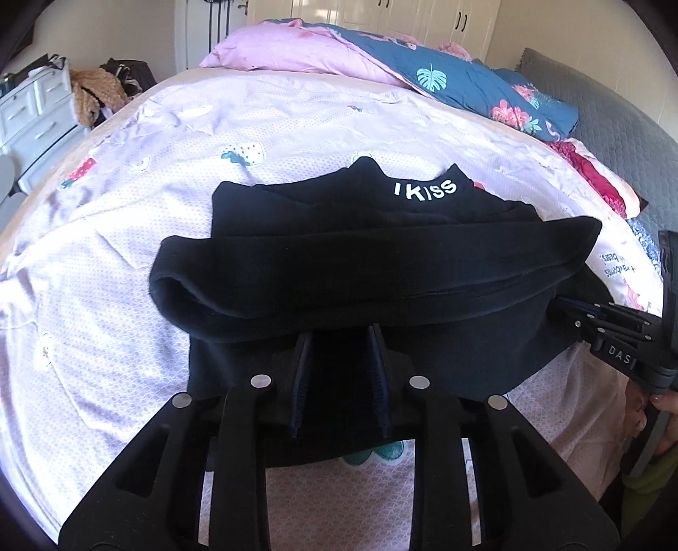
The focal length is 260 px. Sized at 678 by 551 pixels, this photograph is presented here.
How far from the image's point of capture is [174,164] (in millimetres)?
235

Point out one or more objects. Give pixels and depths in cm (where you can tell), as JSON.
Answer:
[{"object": "black garment", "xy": [382, 263], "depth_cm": 15.3}, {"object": "red cloth", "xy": [593, 174]}, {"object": "blue floral quilt", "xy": [466, 85], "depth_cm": 70.9}, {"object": "pink pillow", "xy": [297, 51], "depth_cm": 74.4}, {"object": "bed sheet", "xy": [127, 237], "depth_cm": 18.0}]

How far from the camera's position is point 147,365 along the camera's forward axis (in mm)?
126

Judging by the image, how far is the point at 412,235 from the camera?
0.168 meters

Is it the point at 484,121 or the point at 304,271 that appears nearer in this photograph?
the point at 304,271

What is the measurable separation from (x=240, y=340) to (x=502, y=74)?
181.4 cm

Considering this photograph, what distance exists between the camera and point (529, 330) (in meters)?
0.168

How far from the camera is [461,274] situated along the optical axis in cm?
16.3

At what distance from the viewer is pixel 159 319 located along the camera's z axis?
0.148m

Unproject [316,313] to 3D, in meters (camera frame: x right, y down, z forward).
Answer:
(-0.012, 0.023, 0.138)

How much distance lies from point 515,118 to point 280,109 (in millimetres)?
995

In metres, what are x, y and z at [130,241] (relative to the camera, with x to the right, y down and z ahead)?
(-0.187, -0.026, 0.178)

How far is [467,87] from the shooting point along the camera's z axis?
0.712 meters

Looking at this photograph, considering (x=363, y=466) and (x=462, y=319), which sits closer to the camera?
(x=363, y=466)

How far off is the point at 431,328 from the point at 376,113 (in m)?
0.452

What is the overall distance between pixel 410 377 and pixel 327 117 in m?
0.425

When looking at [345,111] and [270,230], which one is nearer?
[270,230]

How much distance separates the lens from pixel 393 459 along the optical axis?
0.390ft
